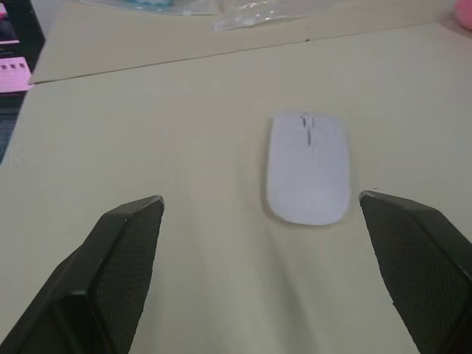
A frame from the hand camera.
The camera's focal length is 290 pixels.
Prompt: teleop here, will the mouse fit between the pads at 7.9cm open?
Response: Yep.

